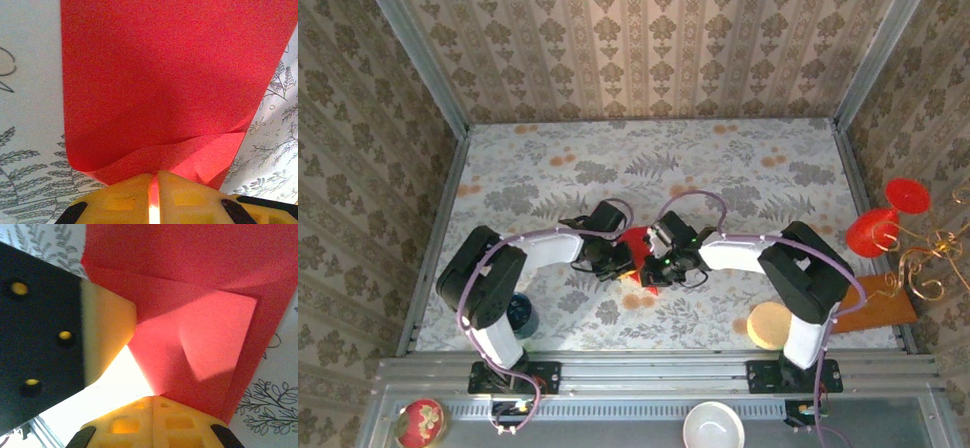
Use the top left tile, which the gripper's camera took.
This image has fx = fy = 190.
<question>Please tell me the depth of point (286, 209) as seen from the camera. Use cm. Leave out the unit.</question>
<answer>10.2</answer>
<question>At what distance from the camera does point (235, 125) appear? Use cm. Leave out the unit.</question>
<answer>10.2</answer>
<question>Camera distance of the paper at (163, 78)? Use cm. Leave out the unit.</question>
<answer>6.9</answer>
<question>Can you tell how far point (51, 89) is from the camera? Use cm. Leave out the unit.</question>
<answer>5.4</answer>
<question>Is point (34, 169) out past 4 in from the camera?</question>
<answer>no</answer>
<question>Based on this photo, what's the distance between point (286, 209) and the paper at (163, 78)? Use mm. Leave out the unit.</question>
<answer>103</answer>
